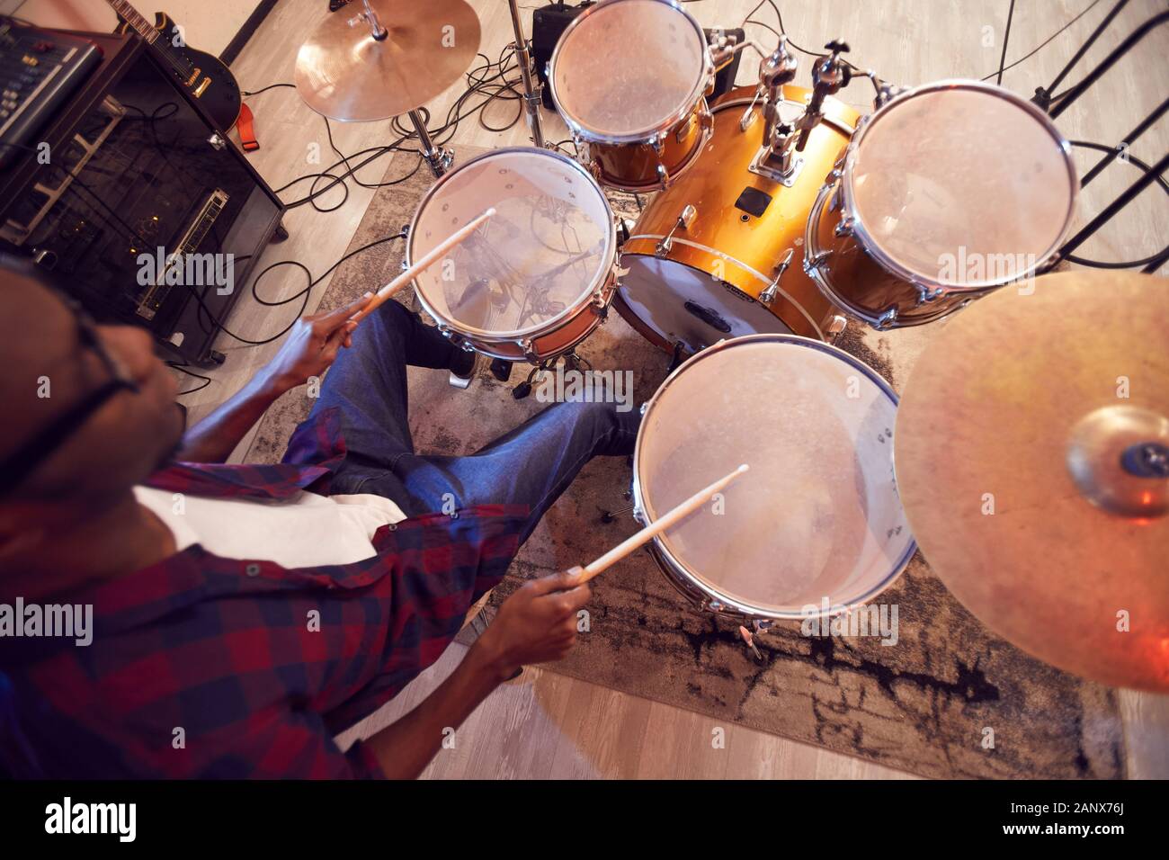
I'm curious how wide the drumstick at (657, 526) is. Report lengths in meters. 0.016
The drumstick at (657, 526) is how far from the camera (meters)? 0.885
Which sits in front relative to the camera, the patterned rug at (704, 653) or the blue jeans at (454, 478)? blue jeans
